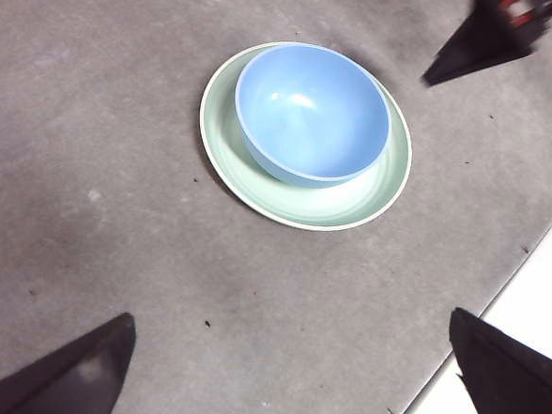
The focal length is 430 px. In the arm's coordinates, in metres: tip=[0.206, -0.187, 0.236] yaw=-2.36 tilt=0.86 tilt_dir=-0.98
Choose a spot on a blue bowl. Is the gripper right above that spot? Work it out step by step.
Blue bowl: pixel (311, 111)
Spot straight below the gripper: (234, 396)
Gap right in the picture ≈ 0.057 m
Gap up in the picture ≈ 0.256 m
Picture right, in the arm's axes = (cos(yaw), sin(yaw)) = (cos(-2.36), sin(-2.36)) = (-0.710, -0.704)
Picture up, in the arm's axes = (-sin(yaw), cos(yaw)) = (0.704, -0.710)
Move = gap right * picture right + gap up * picture up = 0.057 * (-0.710, -0.704) + 0.256 * (0.704, -0.710) = (0.140, -0.222) m
New position = tip + move = (0.206, -0.187) + (0.140, -0.222) = (0.346, -0.409) m
Distance to move = sqrt(0.140^2 + (-0.222)^2) = 0.262 m
Lined up (within 0.02 m)? 0.262 >= 0.02, so no
